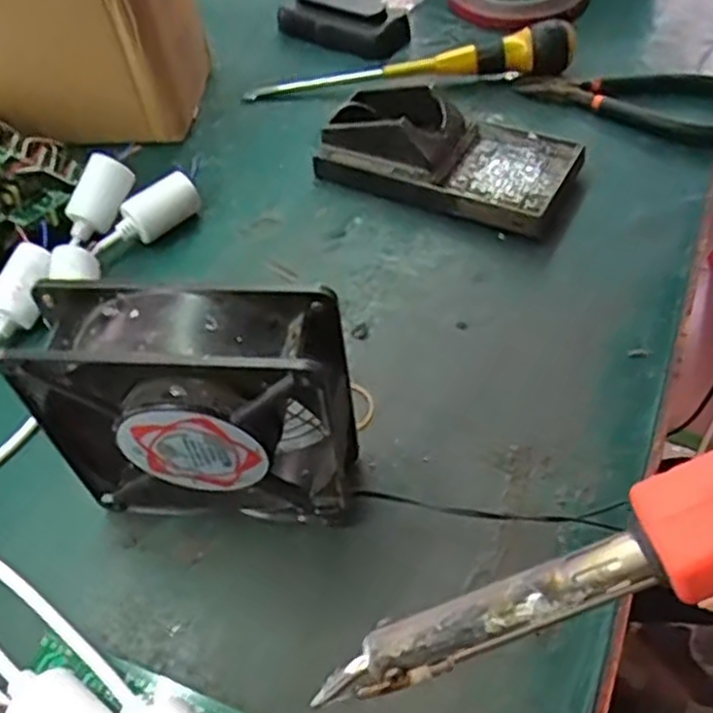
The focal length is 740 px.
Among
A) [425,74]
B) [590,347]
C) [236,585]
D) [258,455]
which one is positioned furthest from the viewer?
[425,74]

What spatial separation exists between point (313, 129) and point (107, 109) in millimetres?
144

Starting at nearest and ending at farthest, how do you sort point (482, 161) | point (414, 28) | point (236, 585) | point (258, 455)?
point (258, 455) < point (236, 585) < point (482, 161) < point (414, 28)

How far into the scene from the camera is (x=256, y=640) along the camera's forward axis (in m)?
0.311

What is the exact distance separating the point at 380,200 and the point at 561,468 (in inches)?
8.49

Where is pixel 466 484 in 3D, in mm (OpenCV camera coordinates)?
(52, 60, 345)

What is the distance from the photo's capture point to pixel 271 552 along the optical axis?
333mm

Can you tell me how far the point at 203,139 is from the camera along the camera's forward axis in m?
0.538

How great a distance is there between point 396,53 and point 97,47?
23.6 centimetres

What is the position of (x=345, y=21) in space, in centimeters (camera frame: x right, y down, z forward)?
(-0.8, -26.3, 58.0)

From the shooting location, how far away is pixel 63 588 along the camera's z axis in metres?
0.333

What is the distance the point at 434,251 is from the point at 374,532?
18.4 cm

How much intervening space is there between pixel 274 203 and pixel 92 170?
0.377 ft

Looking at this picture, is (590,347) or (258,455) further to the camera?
(590,347)

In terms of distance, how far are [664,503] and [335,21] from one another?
51.3 cm

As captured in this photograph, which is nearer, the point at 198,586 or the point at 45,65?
the point at 198,586

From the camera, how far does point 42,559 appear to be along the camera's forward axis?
0.344m

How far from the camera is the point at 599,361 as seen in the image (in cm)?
38.7

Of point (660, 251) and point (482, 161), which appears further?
point (482, 161)

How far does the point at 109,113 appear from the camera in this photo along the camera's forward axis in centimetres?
51.5

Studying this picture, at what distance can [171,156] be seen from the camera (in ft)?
1.739

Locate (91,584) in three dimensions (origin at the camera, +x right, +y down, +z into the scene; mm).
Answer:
(-120, 103, 333)

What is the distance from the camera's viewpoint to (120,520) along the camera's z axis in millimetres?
350
